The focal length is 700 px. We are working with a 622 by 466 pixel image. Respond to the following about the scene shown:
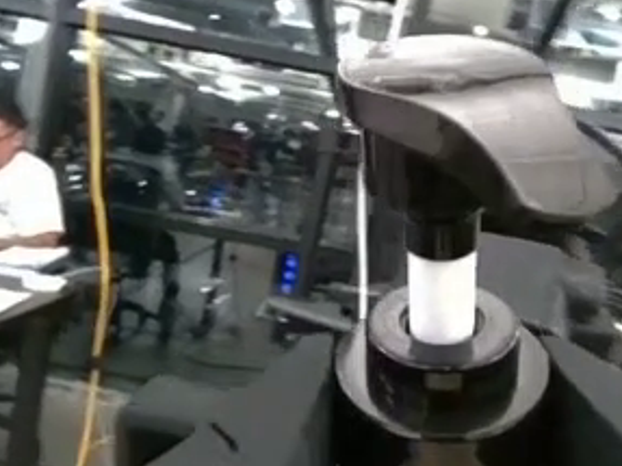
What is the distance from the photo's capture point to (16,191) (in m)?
2.390

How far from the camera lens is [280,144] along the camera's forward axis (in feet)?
11.283

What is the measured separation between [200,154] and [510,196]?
344.6 cm

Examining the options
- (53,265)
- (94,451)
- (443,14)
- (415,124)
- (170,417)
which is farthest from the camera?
(443,14)

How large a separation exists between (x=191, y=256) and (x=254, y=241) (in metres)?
0.314

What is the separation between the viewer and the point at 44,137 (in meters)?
3.386

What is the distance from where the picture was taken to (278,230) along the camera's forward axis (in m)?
3.459

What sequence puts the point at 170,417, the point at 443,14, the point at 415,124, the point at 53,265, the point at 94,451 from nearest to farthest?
the point at 415,124 < the point at 170,417 < the point at 53,265 < the point at 94,451 < the point at 443,14

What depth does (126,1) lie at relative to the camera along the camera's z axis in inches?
133.75

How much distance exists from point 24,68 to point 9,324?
1939 mm

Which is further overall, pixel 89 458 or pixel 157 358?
pixel 157 358

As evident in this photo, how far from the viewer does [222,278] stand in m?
3.486

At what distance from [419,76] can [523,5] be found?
3.456 m

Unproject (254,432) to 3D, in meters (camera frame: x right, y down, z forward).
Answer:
(-0.006, 0.021, 0.074)

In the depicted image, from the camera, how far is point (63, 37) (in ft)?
10.953

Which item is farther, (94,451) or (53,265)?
(94,451)

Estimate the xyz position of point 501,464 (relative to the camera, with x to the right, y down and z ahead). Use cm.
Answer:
(2.5, 3.1, 9.0)

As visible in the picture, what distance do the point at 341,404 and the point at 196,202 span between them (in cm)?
342.4

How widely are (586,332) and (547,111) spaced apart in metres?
0.127

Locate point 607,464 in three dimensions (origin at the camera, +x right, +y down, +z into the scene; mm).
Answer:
(32, 25, 71)

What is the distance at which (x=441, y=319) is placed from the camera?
0.089 metres

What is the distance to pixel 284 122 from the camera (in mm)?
3429

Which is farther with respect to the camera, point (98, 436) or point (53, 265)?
point (98, 436)
